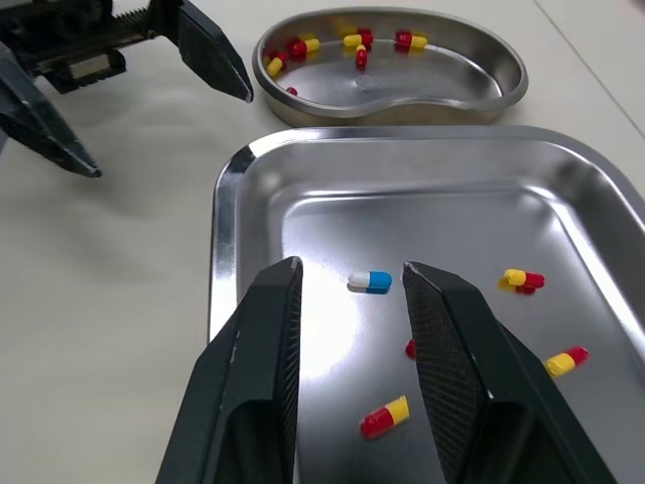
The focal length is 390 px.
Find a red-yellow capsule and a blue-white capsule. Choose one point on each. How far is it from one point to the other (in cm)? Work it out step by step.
Red-yellow capsule: at (565, 362), depth: about 16.4 cm
Blue-white capsule: at (375, 281), depth: about 18.4 cm
Gap across the image: about 8.5 cm
Depth gap = 18.4 - 16.4 = 2.0 cm
Straight-line distance = sqrt(gap across the image^2 + depth gap^2) = sqrt(8.5^2 + 2.0^2) = 8.7 cm
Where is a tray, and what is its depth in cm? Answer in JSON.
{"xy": [467, 76], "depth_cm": 28.6}
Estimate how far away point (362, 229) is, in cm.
20.3
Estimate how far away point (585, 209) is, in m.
0.21
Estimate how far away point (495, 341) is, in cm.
6.6
